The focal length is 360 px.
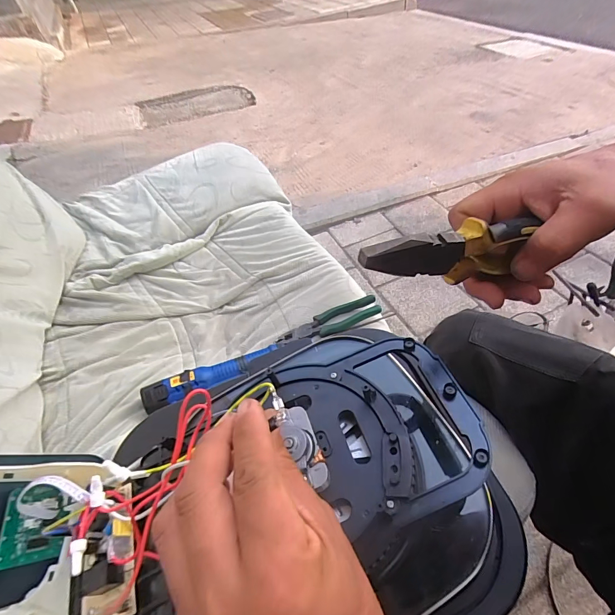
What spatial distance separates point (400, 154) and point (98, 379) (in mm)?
1706

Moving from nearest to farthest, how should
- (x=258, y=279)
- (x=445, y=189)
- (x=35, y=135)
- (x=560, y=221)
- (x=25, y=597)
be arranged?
(x=560, y=221) < (x=25, y=597) < (x=258, y=279) < (x=445, y=189) < (x=35, y=135)

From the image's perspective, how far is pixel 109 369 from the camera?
65.5cm

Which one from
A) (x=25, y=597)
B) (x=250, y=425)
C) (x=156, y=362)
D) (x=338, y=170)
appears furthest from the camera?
(x=338, y=170)

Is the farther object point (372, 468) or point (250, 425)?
point (372, 468)

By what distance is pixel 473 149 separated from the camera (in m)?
1.772

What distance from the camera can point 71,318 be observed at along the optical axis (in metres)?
0.747

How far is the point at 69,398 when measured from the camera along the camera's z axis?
0.607 meters

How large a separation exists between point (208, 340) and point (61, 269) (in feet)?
1.178

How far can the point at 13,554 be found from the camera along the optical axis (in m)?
0.327

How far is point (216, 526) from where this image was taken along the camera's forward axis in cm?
16.3

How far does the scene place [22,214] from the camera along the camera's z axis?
2.543 ft

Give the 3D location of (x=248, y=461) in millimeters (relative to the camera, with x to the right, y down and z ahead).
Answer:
(-28, 76, 177)

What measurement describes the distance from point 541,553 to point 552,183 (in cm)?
80.1

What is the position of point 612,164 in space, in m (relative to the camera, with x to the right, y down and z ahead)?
(0.214, -0.100, 0.238)

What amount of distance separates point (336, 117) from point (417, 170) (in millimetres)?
868

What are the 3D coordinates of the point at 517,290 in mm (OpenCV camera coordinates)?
(171, -14, 279)

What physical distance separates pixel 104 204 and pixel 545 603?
4.292 ft

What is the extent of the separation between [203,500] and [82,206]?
998 millimetres

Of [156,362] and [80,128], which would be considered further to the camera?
[80,128]

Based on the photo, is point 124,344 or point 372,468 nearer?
point 372,468

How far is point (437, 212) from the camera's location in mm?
1443

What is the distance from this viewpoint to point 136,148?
2041 mm
